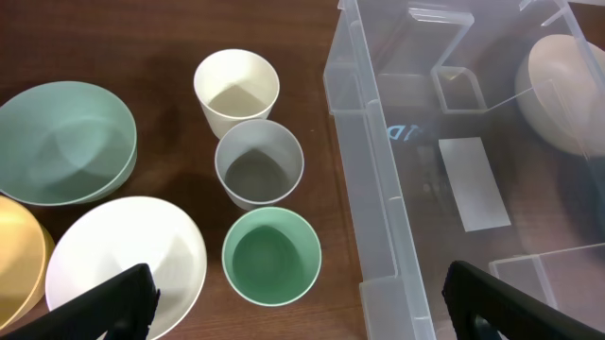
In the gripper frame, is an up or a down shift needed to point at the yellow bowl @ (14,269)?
Move the gripper down.
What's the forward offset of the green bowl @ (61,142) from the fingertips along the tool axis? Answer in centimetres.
21.9cm from the fingertips.
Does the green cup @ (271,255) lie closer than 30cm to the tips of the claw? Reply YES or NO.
YES.
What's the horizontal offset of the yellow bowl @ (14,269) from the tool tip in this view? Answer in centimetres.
Looks like 25.3cm left.
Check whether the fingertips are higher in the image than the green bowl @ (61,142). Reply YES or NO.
NO.
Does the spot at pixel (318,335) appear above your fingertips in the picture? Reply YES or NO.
NO.
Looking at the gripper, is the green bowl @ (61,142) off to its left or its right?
Left, judging by the image.
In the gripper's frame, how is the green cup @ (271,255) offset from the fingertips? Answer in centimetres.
Go 3.3cm left, 14.5cm down and 17.5cm forward.
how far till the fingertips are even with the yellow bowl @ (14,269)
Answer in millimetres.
About 129mm along the axis.
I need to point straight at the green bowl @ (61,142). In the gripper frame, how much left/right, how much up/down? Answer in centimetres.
The gripper should go 24.7cm left and 3.8cm down.
